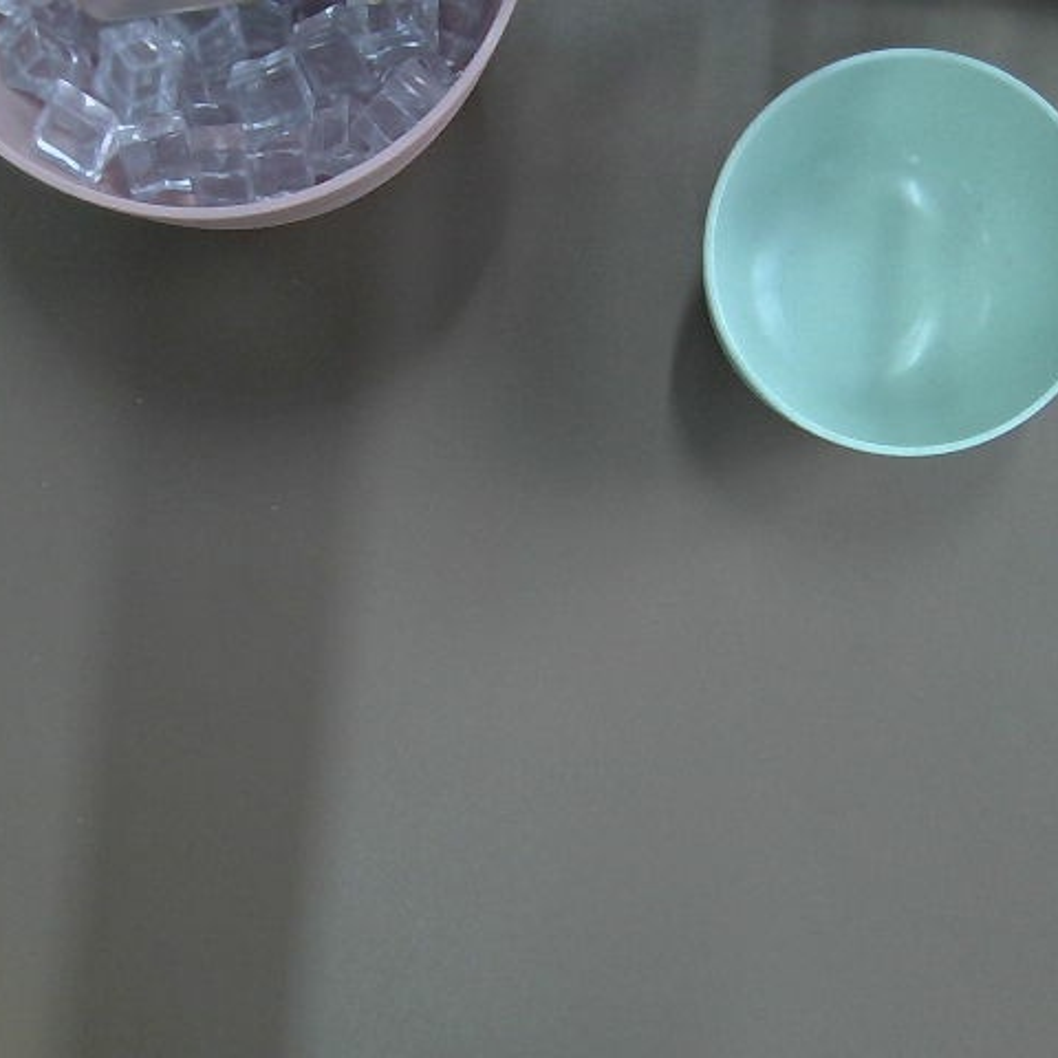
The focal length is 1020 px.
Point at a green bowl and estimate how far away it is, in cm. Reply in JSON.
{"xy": [909, 225], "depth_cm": 38.6}
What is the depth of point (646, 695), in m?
0.398
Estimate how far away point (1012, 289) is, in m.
0.368
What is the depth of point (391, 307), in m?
0.397
